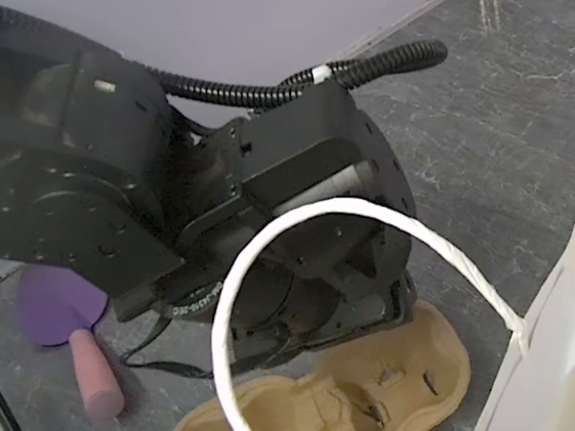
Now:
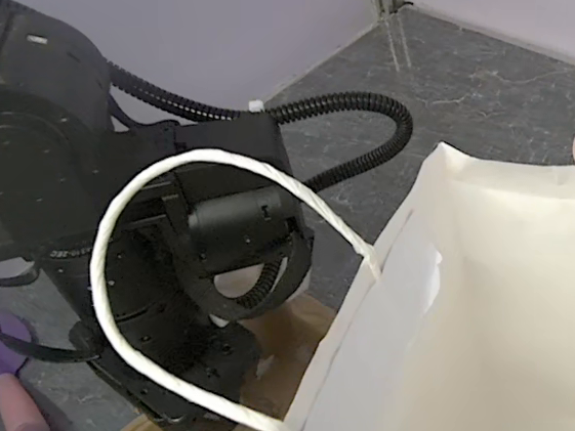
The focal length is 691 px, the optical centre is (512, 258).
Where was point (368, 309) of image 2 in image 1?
[512, 391]
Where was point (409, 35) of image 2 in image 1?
out of view
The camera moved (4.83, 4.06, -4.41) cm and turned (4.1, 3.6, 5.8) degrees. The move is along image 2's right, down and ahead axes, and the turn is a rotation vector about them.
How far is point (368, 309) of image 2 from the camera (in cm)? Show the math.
In image 1: (512, 391)
Lens distortion: small, but non-square pixels can throw off triangulation
Estimated depth ≈ 27.5 cm
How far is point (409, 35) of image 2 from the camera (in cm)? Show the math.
In image 1: out of view, so can't triangulate
Estimated depth ≈ 94.2 cm
